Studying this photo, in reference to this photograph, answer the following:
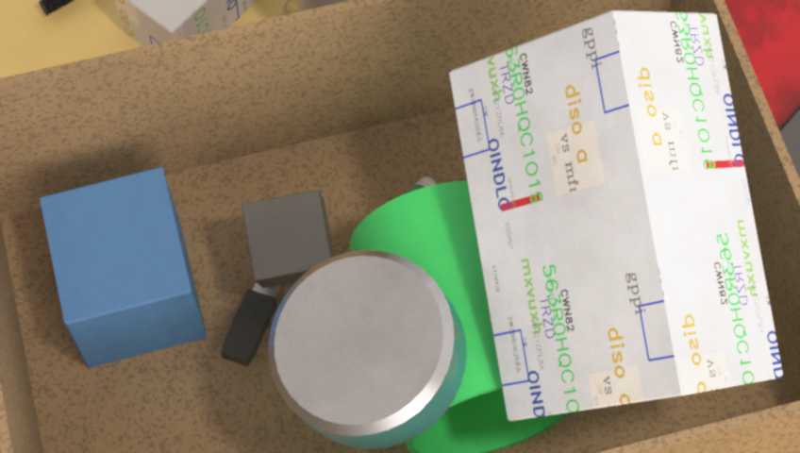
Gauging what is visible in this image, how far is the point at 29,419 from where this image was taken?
87.5cm

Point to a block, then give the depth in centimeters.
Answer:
[122, 267], 88.5 centimeters

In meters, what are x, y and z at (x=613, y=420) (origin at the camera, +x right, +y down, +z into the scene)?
(0.108, 0.098, 0.909)

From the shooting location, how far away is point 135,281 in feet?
2.89

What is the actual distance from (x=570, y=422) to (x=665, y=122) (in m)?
0.22

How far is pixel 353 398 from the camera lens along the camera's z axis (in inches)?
30.93

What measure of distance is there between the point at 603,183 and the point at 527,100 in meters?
0.06

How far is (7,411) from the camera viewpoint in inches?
31.22

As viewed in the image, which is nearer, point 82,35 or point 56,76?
point 56,76

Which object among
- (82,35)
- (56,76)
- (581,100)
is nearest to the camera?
(581,100)

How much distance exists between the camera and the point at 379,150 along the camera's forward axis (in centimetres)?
98.2

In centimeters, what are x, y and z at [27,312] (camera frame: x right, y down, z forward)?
(-19.3, 4.5, 93.8)

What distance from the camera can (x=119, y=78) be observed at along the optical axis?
0.89 meters

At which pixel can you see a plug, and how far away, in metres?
(250, 325), 0.925 metres

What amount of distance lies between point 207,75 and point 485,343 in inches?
8.03

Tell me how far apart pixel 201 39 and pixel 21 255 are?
167 millimetres

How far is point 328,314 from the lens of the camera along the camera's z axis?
80.1cm

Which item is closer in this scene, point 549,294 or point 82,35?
point 549,294

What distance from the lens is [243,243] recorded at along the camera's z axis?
95.6 cm
